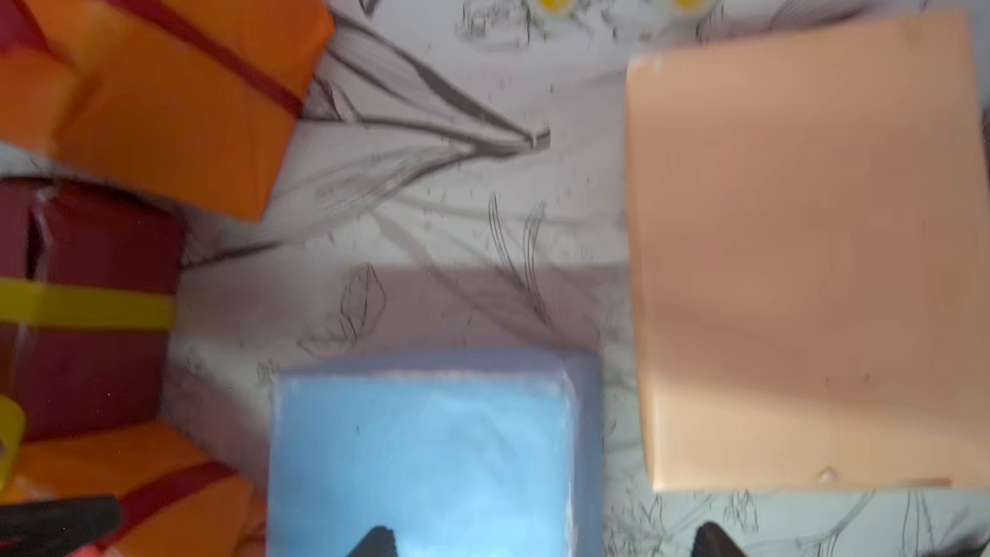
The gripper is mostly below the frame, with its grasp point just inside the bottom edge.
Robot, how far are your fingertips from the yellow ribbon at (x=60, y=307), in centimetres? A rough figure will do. Around 29 centimetres to the yellow ribbon at (x=60, y=307).
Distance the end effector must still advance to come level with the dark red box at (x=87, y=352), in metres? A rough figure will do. Still 0.14 metres.
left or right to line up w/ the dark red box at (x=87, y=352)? Left, as far as I can tell.
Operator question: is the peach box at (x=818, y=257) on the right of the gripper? Yes
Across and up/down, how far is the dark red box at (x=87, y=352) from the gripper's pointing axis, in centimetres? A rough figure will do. You'd move 25 centimetres left and 4 centimetres down.
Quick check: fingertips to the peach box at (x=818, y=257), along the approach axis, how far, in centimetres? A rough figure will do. Approximately 10 centimetres.
